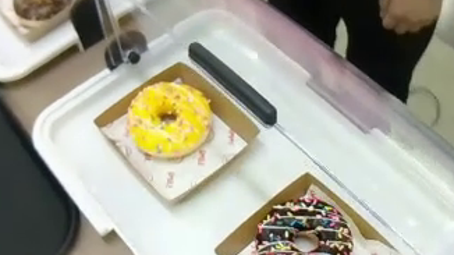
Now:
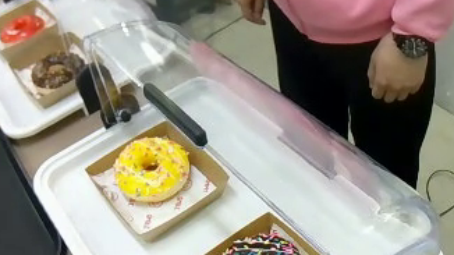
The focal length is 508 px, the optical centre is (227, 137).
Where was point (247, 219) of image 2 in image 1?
[283, 179]
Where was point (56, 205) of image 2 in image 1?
[62, 163]
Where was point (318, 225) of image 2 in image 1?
[360, 187]
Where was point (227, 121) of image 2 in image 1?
[247, 63]
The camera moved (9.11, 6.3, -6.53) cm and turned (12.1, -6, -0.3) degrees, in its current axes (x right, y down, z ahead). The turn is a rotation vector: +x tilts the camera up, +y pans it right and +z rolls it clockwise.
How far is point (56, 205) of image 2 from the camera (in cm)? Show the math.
Match in image 1: (62, 163)
Lens distortion: too large to triangulate
Depth by eye ~ 62.7 cm
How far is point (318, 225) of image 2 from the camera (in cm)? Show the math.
Match in image 1: (360, 187)
Lens distortion: small
Corrected for the turn = (360, 187) rotated by (-12.1, 6, 0.3) degrees = (426, 304)
Shift in x = 426 - 318 = 108 px
Pixels from centre = 426 - 227 = 199 px
Depth = (focal length * move right - pixels from centre * move ahead) / shift = (508 * 9.11 - 199 * (-6.53)) / 108 = (4627.88 - (-1299.47)) / 108 = 5927.35 / 108 = 54.9 cm
